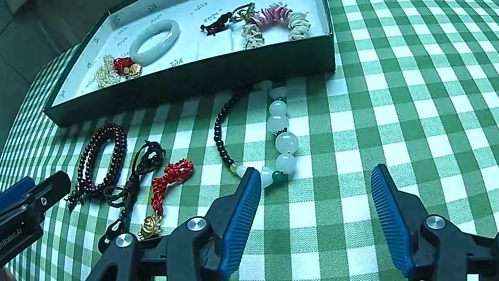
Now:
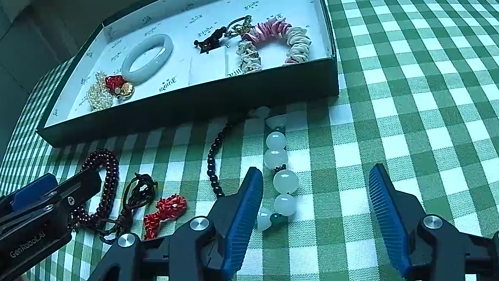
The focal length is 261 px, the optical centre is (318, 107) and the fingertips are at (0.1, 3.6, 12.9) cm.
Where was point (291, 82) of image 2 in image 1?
[291, 58]
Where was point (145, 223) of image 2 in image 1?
[153, 186]
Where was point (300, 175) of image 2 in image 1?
[299, 138]
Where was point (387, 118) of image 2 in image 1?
[379, 90]
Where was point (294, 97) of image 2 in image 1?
[295, 71]
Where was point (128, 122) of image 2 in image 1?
[137, 98]
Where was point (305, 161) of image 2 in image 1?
[304, 127]
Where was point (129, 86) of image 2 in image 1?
[137, 67]
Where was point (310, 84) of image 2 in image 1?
[309, 59]
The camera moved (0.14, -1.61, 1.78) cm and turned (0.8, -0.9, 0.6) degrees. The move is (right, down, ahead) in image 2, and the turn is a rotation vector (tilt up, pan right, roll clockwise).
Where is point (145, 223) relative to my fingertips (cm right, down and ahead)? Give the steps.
In image 1: (153, 186)
Lens distortion: too large to triangulate
Estimated depth ~ 12.0 cm
Right of the camera ~ -10.5 cm
Down from the camera ~ 7.0 cm
From the fingertips = (right, down, depth) - fingertips = (-10.5, 7.0, 12.0) - (0.1, 3.6, 12.9) = (-10.6, 3.4, -0.9) cm
Is that point where the fingertips would close? no
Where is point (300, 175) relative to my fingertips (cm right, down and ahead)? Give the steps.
In image 1: (299, 138)
Lens distortion: small
With the camera's turn undone = (299, 138) rotated by (-0.8, 0.9, -0.6) degrees = (303, 142)
Shift in y = 142 - 175 = -33 px
Pixels from centre = 142 - 107 = 35 px
Depth = (focal length * move down - pixels from centre * move ahead) / shift = (261 * (-1.61) - 35 * 1.78) / (-33) = (-420.21 - 62.3) / (-33) = -482.51 / (-33) = 14.6 cm
Right of the camera = (x - centre x) * depth / focal length = (300 - 318) * 14.6 / 261 = -1.0 cm
Down from the camera = (y - centre y) * depth / focal length = (175 - 107) * 14.6 / 261 = 3.8 cm
From the fingertips = (right, down, depth) - fingertips = (-1.0, 3.8, 14.6) - (0.1, 3.6, 12.9) = (-1.1, 0.2, 1.7) cm
Is that point where the fingertips would close? no
